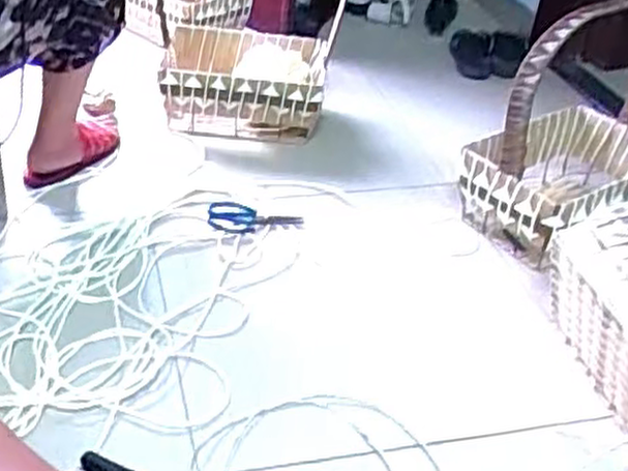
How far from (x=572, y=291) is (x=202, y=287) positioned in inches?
22.17

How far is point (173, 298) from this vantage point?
1292 mm

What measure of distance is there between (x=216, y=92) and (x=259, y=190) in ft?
0.748

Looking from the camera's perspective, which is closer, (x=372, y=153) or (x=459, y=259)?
(x=459, y=259)

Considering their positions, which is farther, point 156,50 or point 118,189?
point 156,50

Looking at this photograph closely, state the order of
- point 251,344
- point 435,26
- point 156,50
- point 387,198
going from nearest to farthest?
point 251,344, point 387,198, point 156,50, point 435,26

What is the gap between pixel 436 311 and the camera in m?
1.417

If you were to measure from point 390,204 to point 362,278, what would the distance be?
7.30 inches

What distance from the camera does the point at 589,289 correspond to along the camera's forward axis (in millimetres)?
1181

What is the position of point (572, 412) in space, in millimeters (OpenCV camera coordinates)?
(375, 258, 1234)

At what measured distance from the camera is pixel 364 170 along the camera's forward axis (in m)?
1.624

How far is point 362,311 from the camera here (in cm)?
142.8

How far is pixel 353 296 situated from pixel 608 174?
0.611 metres

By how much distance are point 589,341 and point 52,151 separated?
3.221ft

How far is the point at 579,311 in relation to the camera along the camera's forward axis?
1225mm

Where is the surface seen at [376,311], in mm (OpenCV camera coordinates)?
(106, 130, 1429)

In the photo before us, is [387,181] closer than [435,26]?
Yes

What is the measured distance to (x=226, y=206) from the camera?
147.9 centimetres

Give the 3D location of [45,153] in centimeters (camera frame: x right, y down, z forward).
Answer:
(-50.6, -15.4, 150.5)

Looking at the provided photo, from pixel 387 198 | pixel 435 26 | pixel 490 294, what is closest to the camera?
pixel 490 294

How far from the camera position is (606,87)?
2.230 m

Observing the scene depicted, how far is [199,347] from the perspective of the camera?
1241mm

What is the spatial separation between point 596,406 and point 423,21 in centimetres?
147.0
